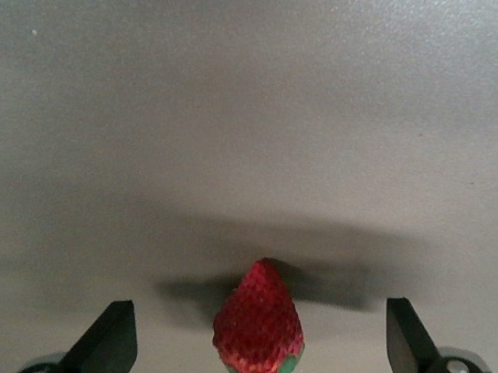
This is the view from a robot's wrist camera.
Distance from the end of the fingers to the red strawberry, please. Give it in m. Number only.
0.026
